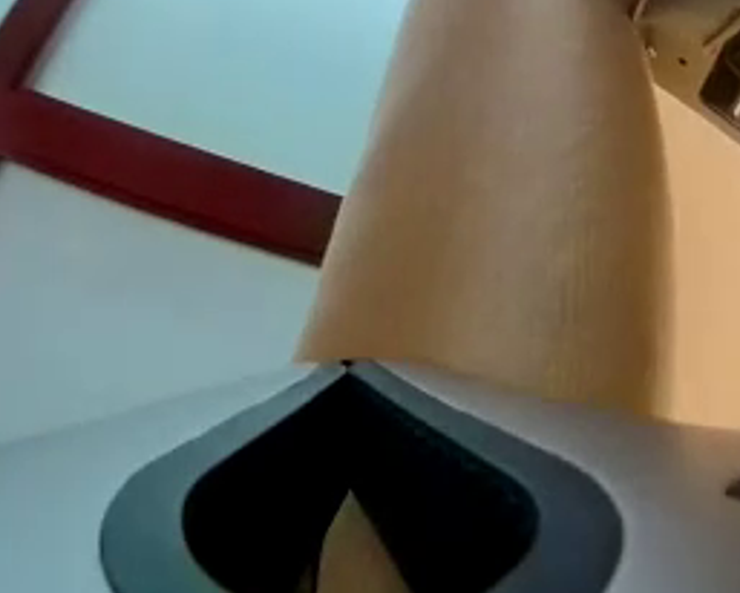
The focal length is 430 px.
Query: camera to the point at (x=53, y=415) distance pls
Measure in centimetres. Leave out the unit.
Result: 20.9
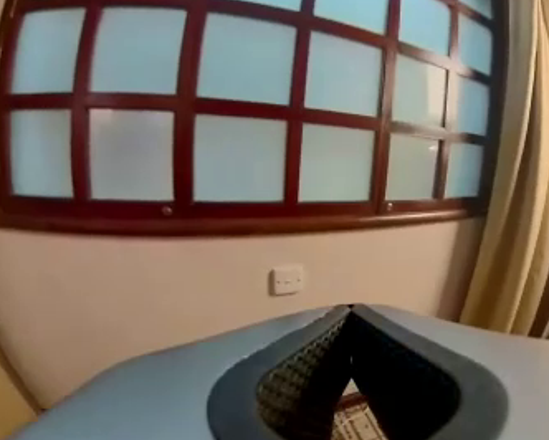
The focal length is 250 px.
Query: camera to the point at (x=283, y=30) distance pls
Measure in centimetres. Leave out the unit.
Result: 53.9
